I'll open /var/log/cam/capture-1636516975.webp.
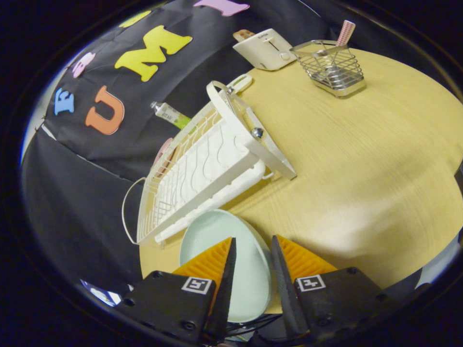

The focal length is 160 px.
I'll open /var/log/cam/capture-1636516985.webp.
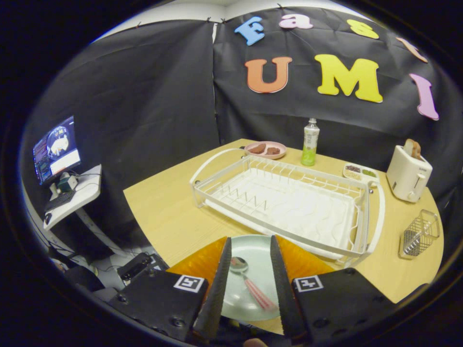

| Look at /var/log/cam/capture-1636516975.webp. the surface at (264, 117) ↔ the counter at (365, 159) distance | 22.0 cm |
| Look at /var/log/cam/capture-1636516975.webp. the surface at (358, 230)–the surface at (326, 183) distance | 6.6 cm |
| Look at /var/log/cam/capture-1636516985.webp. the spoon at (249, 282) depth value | 17.7 cm |
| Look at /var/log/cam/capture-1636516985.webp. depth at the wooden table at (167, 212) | 38.4 cm |
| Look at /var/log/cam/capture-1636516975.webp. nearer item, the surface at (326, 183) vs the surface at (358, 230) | The surface at (358, 230) |
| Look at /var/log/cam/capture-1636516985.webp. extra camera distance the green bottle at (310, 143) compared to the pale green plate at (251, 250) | 30.2 cm |
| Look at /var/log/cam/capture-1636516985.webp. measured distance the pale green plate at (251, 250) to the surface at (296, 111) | 80.6 cm |
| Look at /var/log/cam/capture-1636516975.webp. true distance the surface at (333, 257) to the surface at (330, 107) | 23.9 cm |
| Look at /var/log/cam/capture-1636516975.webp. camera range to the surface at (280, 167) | 14.7 cm |
